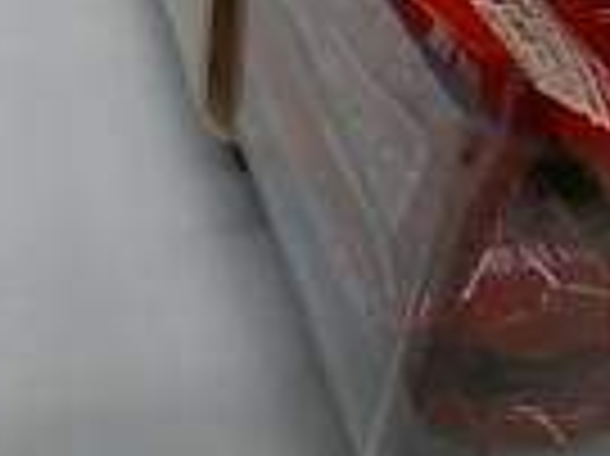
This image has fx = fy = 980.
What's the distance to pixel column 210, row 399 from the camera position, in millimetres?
158 millimetres
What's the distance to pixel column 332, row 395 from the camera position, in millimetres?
160 millimetres
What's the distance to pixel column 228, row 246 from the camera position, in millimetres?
185 millimetres
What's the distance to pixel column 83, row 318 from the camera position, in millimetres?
167 millimetres
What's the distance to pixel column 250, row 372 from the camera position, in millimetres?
163 millimetres
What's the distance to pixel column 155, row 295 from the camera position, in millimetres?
173 millimetres
